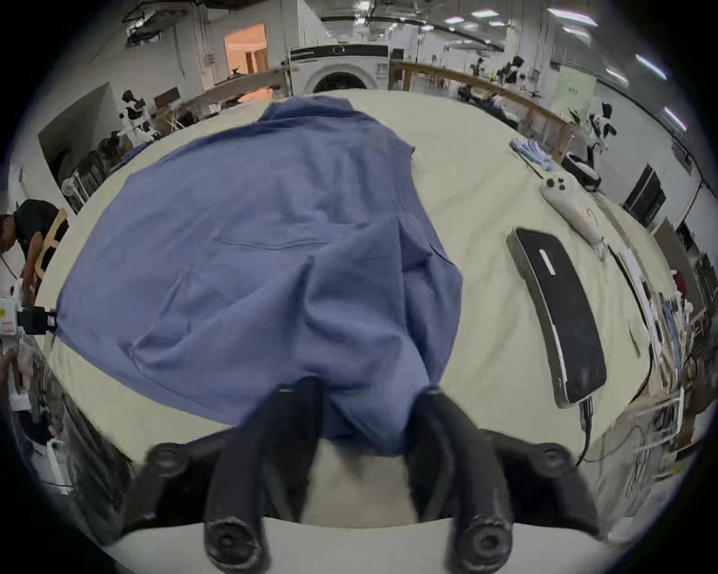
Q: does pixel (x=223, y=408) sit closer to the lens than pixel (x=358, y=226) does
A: yes
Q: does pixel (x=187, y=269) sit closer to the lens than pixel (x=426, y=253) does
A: no
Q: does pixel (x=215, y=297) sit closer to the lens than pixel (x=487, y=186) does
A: yes
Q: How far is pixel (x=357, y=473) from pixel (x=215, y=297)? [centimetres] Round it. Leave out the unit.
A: 13
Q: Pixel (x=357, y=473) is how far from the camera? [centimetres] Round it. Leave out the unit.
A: 9
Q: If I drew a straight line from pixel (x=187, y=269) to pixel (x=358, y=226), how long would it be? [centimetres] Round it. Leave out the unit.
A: 15
